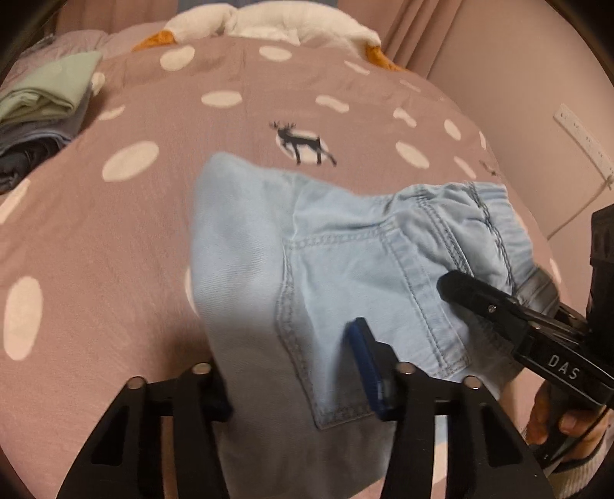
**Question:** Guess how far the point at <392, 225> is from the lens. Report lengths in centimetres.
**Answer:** 14.7 cm

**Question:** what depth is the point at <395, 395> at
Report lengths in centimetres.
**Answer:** 6.7 cm

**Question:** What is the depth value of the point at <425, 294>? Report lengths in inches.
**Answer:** 5.1 in

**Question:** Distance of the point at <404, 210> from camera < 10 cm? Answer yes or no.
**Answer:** No

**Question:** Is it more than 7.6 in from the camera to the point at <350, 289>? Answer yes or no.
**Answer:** No

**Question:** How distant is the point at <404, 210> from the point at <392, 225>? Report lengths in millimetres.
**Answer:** 16 mm

